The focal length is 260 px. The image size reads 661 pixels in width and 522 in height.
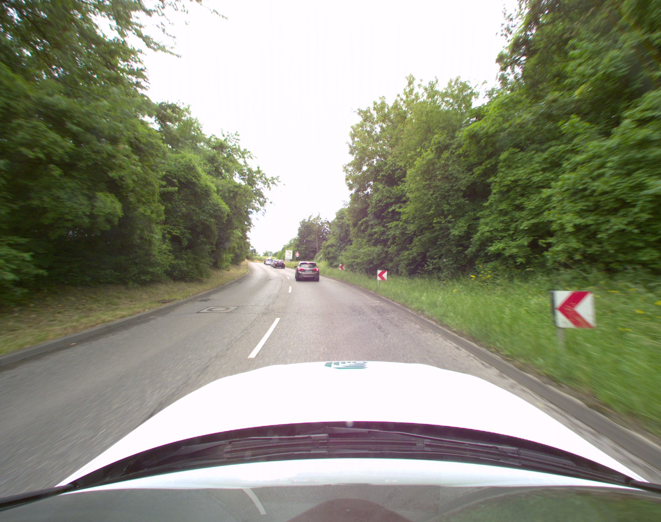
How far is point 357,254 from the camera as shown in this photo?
1969cm

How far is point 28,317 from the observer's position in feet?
20.6

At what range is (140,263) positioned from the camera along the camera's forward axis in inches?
447

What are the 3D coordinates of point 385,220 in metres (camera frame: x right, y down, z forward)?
(3.75, -2.70, 17.70)

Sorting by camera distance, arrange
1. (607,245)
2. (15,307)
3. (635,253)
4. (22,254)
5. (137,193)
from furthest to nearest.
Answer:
(137,193)
(15,307)
(22,254)
(607,245)
(635,253)

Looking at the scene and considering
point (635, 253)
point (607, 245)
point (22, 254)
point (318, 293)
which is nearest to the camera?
point (635, 253)

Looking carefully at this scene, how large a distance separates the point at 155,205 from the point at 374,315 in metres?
7.54

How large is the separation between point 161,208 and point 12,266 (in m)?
3.57

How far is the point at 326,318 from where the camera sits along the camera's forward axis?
23.1 ft

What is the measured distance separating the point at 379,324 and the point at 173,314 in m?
6.05

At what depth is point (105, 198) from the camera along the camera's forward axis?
6656 millimetres

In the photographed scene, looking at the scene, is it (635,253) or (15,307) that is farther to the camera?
(15,307)

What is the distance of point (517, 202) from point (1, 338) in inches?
474

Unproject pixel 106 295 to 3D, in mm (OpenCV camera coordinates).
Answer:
(-7326, 1134, 8989)

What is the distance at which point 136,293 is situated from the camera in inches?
399

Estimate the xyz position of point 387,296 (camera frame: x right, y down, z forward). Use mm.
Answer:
(2222, 1349, 10020)

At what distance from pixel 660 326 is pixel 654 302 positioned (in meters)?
1.25

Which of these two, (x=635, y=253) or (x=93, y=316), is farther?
(x=93, y=316)

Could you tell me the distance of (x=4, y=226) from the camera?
5.90m

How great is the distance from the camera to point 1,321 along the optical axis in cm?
570

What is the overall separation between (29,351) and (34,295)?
3667mm

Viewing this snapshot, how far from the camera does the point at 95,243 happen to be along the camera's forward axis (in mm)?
9775

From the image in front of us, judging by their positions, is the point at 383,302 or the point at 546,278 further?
the point at 383,302
